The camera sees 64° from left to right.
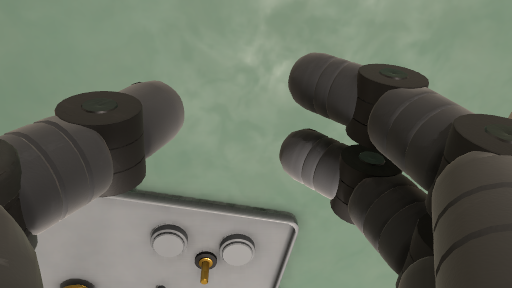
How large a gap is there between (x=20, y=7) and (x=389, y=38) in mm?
284

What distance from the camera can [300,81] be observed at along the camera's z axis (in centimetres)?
13.8

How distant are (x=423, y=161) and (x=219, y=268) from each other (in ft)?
1.24

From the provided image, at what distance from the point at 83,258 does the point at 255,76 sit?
0.870 feet

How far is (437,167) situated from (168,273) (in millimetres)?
396

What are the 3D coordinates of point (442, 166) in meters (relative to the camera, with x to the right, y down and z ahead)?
(0.044, 0.005, 0.097)

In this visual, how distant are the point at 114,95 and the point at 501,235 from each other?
108mm

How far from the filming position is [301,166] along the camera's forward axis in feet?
0.49

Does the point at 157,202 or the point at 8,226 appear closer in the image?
the point at 8,226

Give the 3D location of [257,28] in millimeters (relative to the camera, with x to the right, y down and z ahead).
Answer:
(1, -90, 323)

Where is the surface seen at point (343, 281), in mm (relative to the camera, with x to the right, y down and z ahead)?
(100, 157, 472)

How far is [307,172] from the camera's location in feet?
0.49

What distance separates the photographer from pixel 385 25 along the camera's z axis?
12.84 inches

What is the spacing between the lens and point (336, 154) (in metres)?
0.14

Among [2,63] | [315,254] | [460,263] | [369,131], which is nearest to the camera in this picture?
[460,263]

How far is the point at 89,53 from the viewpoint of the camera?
32.7 centimetres

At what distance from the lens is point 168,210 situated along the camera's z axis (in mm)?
403

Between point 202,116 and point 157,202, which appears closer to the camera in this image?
point 202,116

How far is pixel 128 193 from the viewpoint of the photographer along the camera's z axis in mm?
389

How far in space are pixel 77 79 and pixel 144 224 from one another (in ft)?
0.51

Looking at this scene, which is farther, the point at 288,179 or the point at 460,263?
the point at 288,179

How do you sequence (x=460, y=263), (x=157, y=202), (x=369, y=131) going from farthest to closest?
(x=157, y=202) → (x=369, y=131) → (x=460, y=263)

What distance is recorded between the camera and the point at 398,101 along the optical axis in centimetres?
11.3
